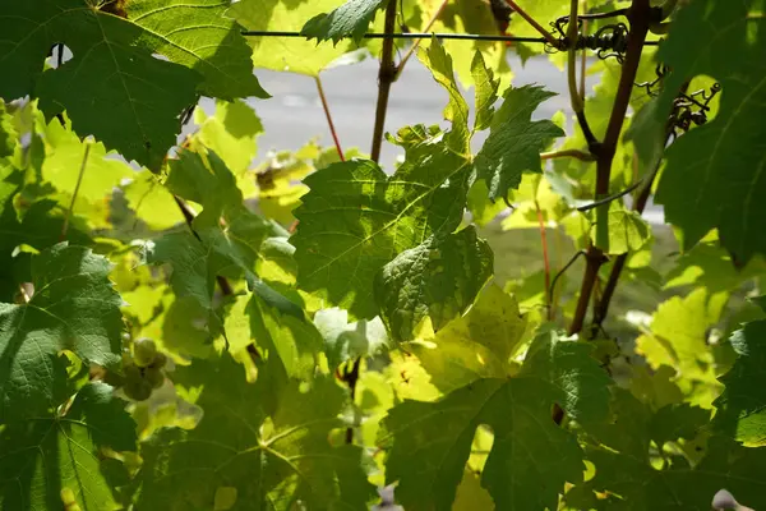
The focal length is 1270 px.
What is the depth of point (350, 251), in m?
0.806
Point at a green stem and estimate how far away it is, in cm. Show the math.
Position in the image: (75, 190)
Opposite edges: (61, 240), (90, 141)
Apparent size = sqrt((90 - 61)^2 + (240 - 141)^2) = 103 px
Actual size: about 8.1 cm
Distance from the camera = focal length * actual size / apparent size = 1270 * 8.1 / 103 = 99.9 cm
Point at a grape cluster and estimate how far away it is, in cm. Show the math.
Position in the image: (143, 369)
Opposite edges: (137, 400), (150, 339)
Apparent size = sqrt((150 - 137)^2 + (400 - 339)^2) = 62 px
Actual size: about 4.8 cm
Distance from the camera = focal length * actual size / apparent size = 1270 * 4.8 / 62 = 98.3 cm
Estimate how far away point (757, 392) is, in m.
0.773
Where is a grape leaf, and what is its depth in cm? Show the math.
Position in the image: (375, 217)
Opposite edges: (298, 281), (461, 143)
Apparent size = sqrt((461 - 298)^2 + (281 - 143)^2) = 214 px
Actual size: about 13.6 cm
Distance from the camera = focal length * actual size / apparent size = 1270 * 13.6 / 214 = 80.7 cm
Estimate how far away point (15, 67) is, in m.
0.779
